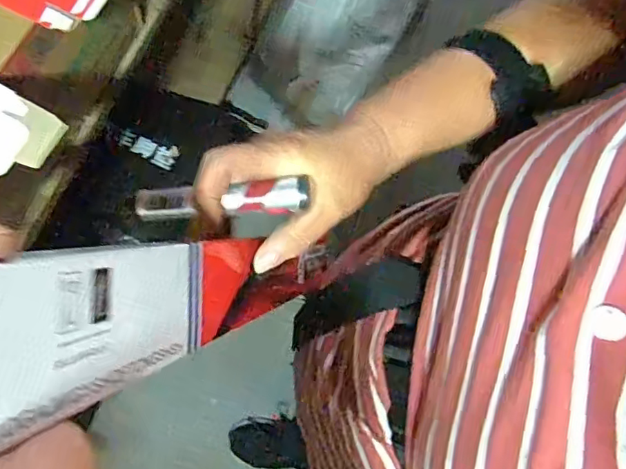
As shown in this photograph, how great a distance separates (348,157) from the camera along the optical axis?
32.2 cm

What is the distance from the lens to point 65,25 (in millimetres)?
425

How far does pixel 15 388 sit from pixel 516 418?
19.7 cm

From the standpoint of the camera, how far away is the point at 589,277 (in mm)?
243

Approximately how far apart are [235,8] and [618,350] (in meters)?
1.16

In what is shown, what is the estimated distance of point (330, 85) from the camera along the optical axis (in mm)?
1194

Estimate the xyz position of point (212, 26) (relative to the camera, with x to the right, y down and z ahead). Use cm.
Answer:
(-23.2, -47.5, 119.5)

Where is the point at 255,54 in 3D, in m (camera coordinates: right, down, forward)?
(-0.140, -0.425, 1.248)

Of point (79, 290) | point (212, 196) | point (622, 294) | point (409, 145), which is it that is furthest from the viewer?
point (409, 145)

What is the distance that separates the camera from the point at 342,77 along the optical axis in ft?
3.95

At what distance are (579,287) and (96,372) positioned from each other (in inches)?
7.52

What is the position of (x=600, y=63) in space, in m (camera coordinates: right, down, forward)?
(0.166, -0.103, 0.351)

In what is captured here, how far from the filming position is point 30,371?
0.14m

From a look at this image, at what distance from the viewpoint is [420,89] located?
1.166ft

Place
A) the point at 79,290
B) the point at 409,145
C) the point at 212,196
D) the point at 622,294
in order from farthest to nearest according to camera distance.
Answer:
the point at 409,145 → the point at 212,196 → the point at 622,294 → the point at 79,290

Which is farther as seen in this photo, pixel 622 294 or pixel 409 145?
pixel 409 145

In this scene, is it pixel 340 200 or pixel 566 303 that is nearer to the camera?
pixel 566 303

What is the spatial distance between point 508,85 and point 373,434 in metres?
0.23

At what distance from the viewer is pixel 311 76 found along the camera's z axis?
46.34 inches

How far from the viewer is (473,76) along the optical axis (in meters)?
0.35

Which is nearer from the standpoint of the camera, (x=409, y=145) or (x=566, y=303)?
(x=566, y=303)

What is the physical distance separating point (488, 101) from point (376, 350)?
16.7 centimetres

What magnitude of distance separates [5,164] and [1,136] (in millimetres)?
24
